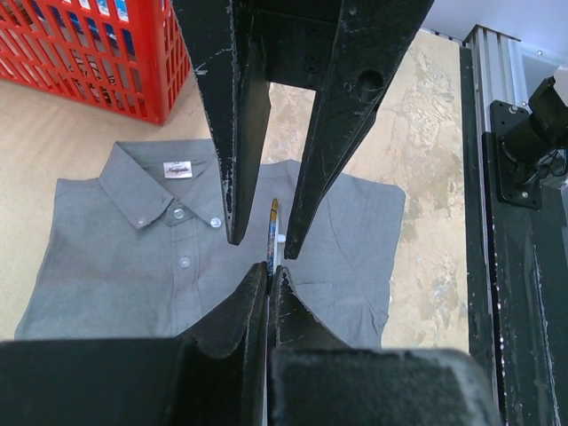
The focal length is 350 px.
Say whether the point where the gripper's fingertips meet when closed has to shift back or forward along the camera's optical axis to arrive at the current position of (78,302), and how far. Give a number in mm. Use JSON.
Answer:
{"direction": "forward", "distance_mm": 156}

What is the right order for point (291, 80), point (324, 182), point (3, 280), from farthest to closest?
1. point (3, 280)
2. point (291, 80)
3. point (324, 182)

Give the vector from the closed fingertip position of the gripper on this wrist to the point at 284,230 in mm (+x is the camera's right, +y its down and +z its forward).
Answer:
(2, -7, 266)

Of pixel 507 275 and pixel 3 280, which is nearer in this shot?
pixel 3 280

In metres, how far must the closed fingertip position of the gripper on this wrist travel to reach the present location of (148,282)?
0.25

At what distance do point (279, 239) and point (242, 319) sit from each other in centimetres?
6.0

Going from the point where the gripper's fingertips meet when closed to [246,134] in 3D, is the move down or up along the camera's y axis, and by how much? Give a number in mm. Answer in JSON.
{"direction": "up", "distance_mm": 54}

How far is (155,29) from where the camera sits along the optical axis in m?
0.30

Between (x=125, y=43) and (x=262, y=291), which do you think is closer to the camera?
(x=262, y=291)

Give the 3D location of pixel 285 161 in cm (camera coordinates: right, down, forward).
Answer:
(-0.6, -7.2, 46.0)

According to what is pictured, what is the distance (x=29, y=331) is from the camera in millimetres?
279

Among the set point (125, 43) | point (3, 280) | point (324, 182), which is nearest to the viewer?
point (324, 182)

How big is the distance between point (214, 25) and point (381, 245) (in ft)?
1.23

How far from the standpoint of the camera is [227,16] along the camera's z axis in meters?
0.09

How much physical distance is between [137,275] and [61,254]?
0.08 meters

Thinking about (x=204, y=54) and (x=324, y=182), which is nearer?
(x=204, y=54)

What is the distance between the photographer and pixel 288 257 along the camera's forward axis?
148 mm

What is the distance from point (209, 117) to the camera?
0.385 ft

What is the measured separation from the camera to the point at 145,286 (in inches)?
13.65

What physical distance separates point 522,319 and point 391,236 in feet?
0.67

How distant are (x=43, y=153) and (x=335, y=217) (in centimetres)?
35.6

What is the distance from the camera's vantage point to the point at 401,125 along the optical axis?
0.54m

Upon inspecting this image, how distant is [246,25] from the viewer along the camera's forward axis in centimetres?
10.5

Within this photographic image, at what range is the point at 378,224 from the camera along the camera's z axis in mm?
444

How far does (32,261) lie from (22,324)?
0.10 m

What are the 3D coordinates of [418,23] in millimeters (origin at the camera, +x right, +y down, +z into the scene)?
(32, -48, 85)

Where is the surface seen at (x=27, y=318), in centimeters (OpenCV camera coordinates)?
(-21.5, 8.4, 28.1)
